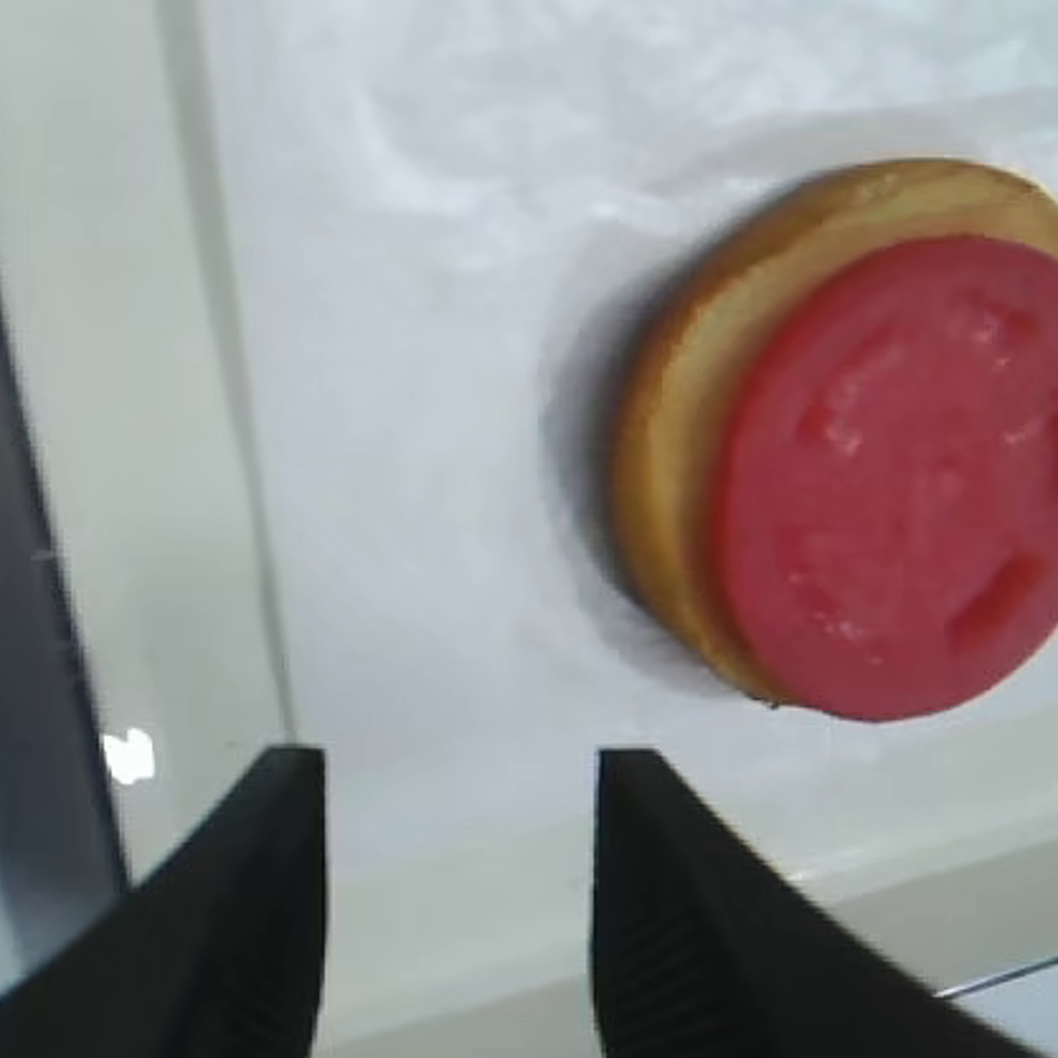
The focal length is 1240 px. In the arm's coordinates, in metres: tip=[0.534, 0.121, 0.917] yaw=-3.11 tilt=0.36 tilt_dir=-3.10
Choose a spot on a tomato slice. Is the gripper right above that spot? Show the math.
Tomato slice: at (919, 480)
Going straight down, the gripper lands at: (262, 534)
Offset right in the image ≈ 0.104 m
Offset up in the image ≈ 0.005 m
Image right, in the arm's axes = (cos(yaw), sin(yaw)) = (cos(-3.11), sin(-3.11)) = (-1.000, -0.032)
Image up, in the arm's axes = (-sin(yaw), cos(yaw)) = (0.032, -1.000)
Move = offset right × image right + offset up × image up = 0.104 × (-1.000, -0.032) + 0.005 × (0.032, -1.000) = (-0.104, -0.008) m
Goal = tip + move = (0.534, 0.121) + (-0.104, -0.008) = (0.430, 0.113) m
Distance to move = √((-0.104)² + (-0.008)²) = 0.104 m
Lined up (within 0.02 m)? 0.104 ≥ 0.02, so no
